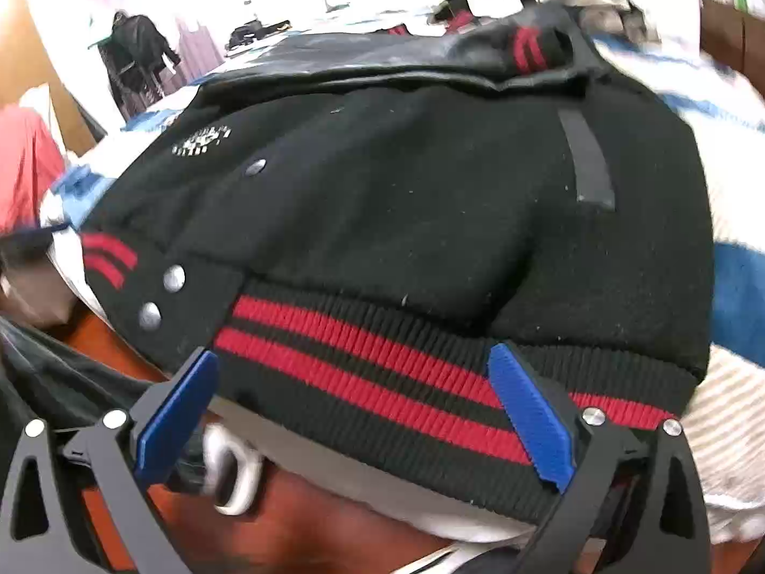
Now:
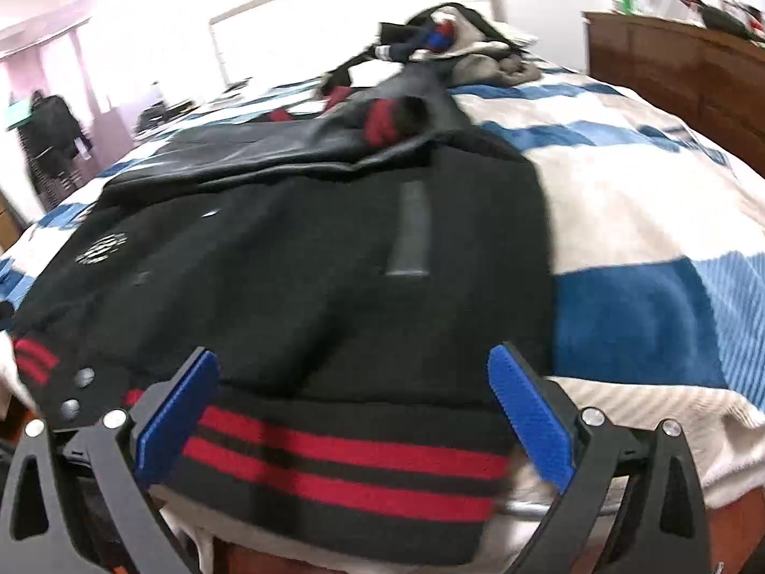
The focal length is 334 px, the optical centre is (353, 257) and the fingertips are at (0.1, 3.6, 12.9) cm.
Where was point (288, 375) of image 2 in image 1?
[472, 301]
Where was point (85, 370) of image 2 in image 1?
[175, 272]
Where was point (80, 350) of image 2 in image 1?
[169, 249]
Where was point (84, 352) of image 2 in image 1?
[175, 252]
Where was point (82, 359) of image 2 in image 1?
[172, 259]
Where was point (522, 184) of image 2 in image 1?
[683, 140]
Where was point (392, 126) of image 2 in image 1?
[539, 52]
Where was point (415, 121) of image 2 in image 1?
[564, 52]
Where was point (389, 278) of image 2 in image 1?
[581, 204]
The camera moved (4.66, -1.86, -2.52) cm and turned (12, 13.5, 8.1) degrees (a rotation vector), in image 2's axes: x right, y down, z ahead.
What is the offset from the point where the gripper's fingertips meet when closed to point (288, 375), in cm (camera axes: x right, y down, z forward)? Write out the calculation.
Same point in image 1: (472, 301)
Lens distortion: too large to triangulate
Depth ≈ 13.9 cm
Right of the camera ≈ -2.9 cm
Down from the camera ≈ 5.2 cm
Offset = (right, down, depth) - fingertips = (-2.9, 5.2, 13.9) - (0.1, 3.6, 12.9) = (-3.0, 1.6, 1.0) cm
Would the fingertips close on that exact spot? maybe
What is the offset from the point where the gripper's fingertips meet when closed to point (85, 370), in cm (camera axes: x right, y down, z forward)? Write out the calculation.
Same point in image 1: (175, 272)
Lens distortion: too large to triangulate
Depth ≈ 15.1 cm
Right of the camera ≈ -17.0 cm
Down from the camera ≈ 7.2 cm
Offset = (right, down, depth) - fingertips = (-17.0, 7.2, 15.1) - (0.1, 3.6, 12.9) = (-17.1, 3.6, 2.2) cm
Would the fingertips close on that exact spot? no
